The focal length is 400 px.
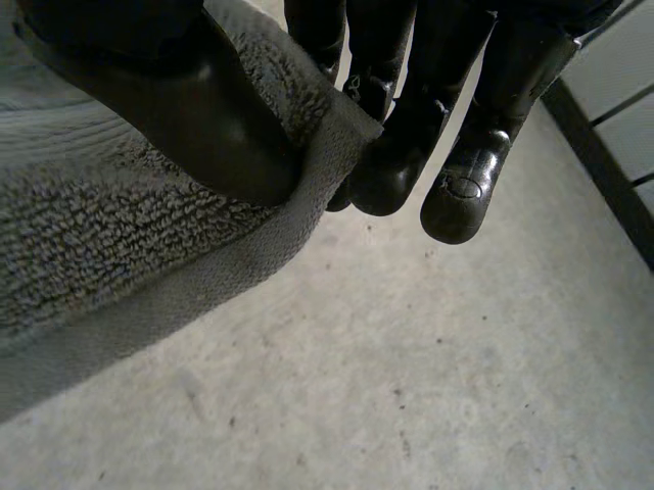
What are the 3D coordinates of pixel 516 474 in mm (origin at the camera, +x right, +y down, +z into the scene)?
(338, 407, 697)

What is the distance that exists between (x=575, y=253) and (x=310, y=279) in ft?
2.598

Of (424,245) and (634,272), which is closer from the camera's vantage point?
(424,245)

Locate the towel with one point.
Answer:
(103, 235)

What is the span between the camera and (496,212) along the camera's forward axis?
0.940 metres

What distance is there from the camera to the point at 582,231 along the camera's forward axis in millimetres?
1092

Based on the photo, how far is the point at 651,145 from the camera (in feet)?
4.028

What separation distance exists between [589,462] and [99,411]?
35.14 inches

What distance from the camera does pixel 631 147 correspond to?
126.1 cm

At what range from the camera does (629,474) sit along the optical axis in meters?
0.844

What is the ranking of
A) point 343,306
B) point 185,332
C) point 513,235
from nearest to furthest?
point 185,332 < point 343,306 < point 513,235

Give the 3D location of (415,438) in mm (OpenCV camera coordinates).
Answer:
(144, 308, 625)

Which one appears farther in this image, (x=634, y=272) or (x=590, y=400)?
(x=634, y=272)

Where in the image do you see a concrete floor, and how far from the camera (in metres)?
(410, 388), 0.654 metres

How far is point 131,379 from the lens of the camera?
19.05 inches

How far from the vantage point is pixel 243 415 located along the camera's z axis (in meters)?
0.523

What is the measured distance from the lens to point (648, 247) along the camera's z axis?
4.065 feet

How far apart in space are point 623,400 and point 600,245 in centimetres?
41.0

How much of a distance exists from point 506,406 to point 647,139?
3.394 ft
